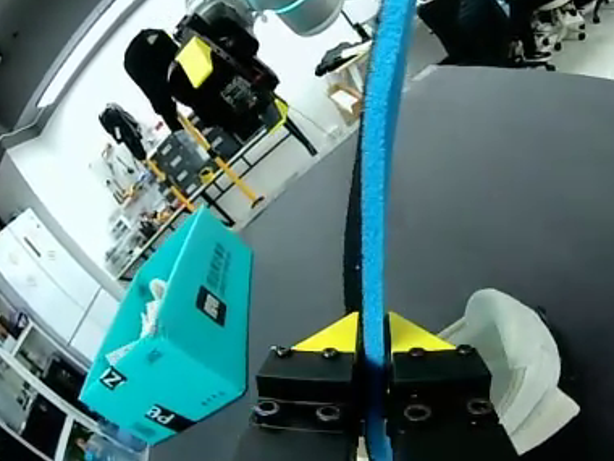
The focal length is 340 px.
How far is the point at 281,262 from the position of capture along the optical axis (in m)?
0.644

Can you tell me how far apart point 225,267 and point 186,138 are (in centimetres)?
237.9

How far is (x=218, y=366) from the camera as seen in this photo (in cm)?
43.8

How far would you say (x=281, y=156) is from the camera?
328.8 centimetres

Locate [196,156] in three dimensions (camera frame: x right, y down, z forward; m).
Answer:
(-0.961, -0.597, 2.766)

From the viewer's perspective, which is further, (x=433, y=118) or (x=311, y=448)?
(x=433, y=118)

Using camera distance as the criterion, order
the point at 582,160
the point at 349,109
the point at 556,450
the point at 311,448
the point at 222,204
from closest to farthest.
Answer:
the point at 311,448 < the point at 556,450 < the point at 582,160 < the point at 349,109 < the point at 222,204

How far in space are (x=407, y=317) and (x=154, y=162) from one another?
9.303ft

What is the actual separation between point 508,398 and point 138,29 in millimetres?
3629

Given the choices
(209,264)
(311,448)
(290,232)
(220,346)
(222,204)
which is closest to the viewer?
(311,448)

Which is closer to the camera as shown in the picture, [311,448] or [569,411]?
[311,448]

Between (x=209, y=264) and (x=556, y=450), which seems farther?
(x=209, y=264)

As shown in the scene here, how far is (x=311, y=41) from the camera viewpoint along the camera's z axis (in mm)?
2777

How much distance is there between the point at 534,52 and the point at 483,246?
259.7 cm

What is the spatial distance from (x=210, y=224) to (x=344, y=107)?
212.2 centimetres

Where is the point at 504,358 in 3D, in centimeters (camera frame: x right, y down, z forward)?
(9.7, 7.0, 14.6)

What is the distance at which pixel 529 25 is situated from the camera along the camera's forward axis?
71.66 inches

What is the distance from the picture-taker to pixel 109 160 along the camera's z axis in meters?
3.145

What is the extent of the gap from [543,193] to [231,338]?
471 millimetres

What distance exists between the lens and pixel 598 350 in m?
0.169

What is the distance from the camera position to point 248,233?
90.9 cm

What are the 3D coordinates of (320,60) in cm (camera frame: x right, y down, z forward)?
(8.1, -153.8, 285.2)

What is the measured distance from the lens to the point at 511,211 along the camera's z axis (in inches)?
12.80
